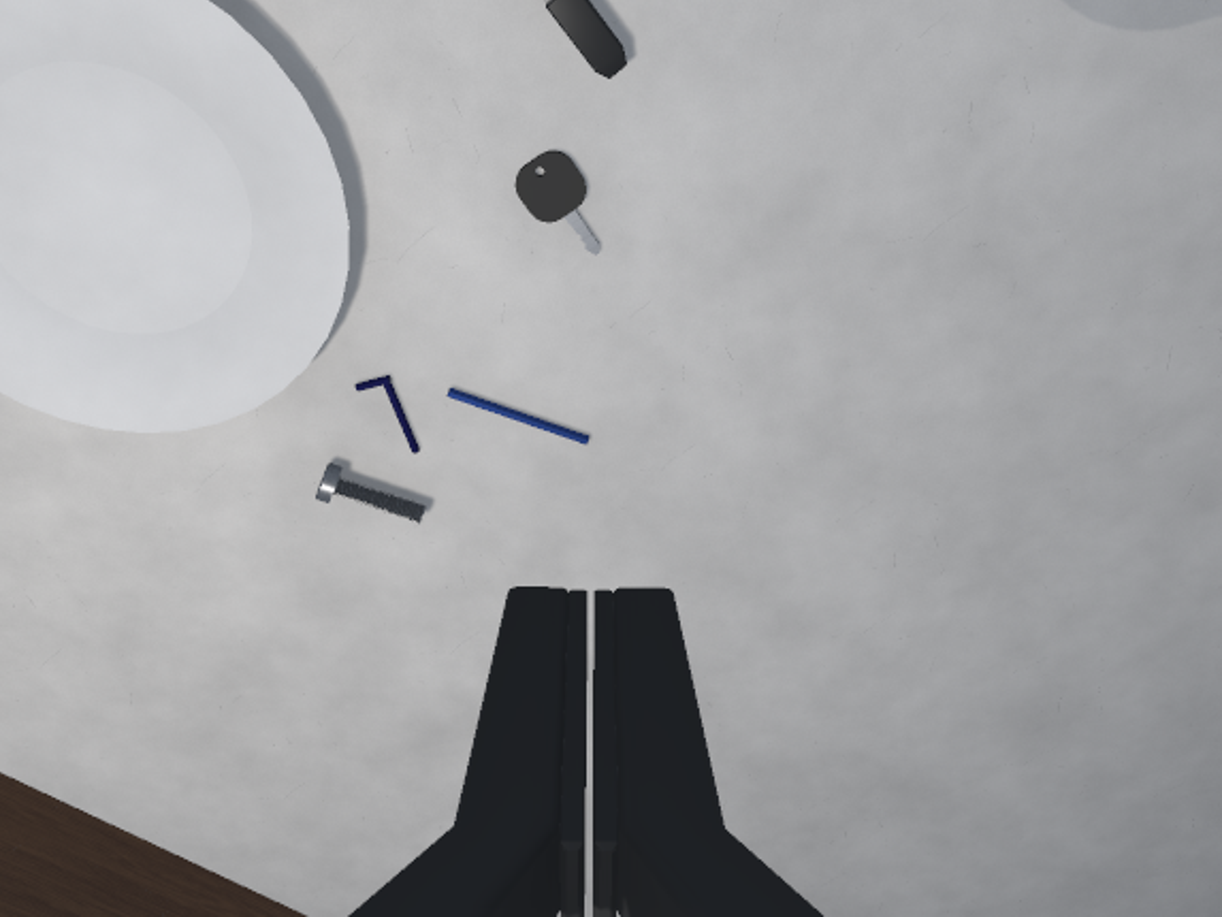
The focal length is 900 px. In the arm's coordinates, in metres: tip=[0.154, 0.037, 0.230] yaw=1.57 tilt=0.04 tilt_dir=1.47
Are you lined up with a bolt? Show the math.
Bolt: pixel (365, 495)
Going straight down, the gripper lands at: (563, 104)
Error right in the picture ≈ -0.100 m
Error up in the picture ≈ -0.183 m
Picture right, in the arm's axes = (cos(yaw), sin(yaw)) = (cos(1.57), sin(1.57)) = (0.001, 1.000)
Picture up, in the arm's axes = (-sin(yaw), cos(yaw)) = (-1.000, 0.001)
Move = error right × picture right + error up × picture up = -0.100 × (0.001, 1.000) + (-0.183) × (-1.000, 0.001) = (0.183, -0.100) m
Goal = tip + move = (0.154, 0.037) + (0.183, -0.100) = (0.337, -0.063) m
Distance to move = √(0.183² + (-0.100)²) = 0.209 m
Lined up (within 0.02 m)? 0.209 ≥ 0.02, so no
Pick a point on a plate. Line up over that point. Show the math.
Plate: pixel (107, 188)
Going straight down, the gripper lands at: (563, 104)
Error right in the picture ≈ -0.190 m
Error up in the picture ≈ -0.032 m
Picture right, in the arm's axes = (cos(yaw), sin(yaw)) = (cos(1.57), sin(1.57)) = (0.001, 1.000)
Picture up, in the arm's axes = (-sin(yaw), cos(yaw)) = (-1.000, 0.001)
Move = error right × picture right + error up × picture up = -0.190 × (0.001, 1.000) + (-0.032) × (-1.000, 0.001) = (0.032, -0.190) m
Goal = tip + move = (0.154, 0.037) + (0.032, -0.190) = (0.186, -0.153) m
Distance to move = √(0.032² + (-0.190)²) = 0.193 m
Lined up to begin with (within 0.02 m)? 0.193 ≥ 0.02, so no
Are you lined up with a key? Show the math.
Key: pixel (555, 192)
Going straight down, the gripper lands at: (563, 104)
Error right in the picture ≈ -0.004 m
Error up in the picture ≈ -0.036 m
Picture right, in the arm's axes = (cos(yaw), sin(yaw)) = (cos(1.57), sin(1.57)) = (0.001, 1.000)
Picture up, in the arm's axes = (-sin(yaw), cos(yaw)) = (-1.000, 0.001)
Move = error right × picture right + error up × picture up = -0.004 × (0.001, 1.000) + (-0.036) × (-1.000, 0.001) = (0.036, -0.004) m
Goal = tip + move = (0.154, 0.037) + (0.036, -0.004) = (0.190, 0.033) m
Distance to move = √(0.036² + (-0.004)²) = 0.036 m
Lined up (within 0.02 m)? 0.036 ≥ 0.02, so no
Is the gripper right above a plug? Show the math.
Plug: pixel (576, 15)
Going straight down, the gripper lands at: (563, 104)
Error right in the picture ≈ 0.005 m
Error up in the picture ≈ 0.034 m
Picture right, in the arm's axes = (cos(yaw), sin(yaw)) = (cos(1.57), sin(1.57)) = (0.001, 1.000)
Picture up, in the arm's axes = (-sin(yaw), cos(yaw)) = (-1.000, 0.001)
Move = error right × picture right + error up × picture up = 0.005 × (0.001, 1.000) + 0.034 × (-1.000, 0.001) = (-0.034, 0.005) m
Goal = tip + move = (0.154, 0.037) + (-0.034, 0.005) = (0.120, 0.042) m
Distance to move = √((-0.034)² + 0.005²) = 0.034 m
Lined up (within 0.02 m)? 0.034 ≥ 0.02, so no
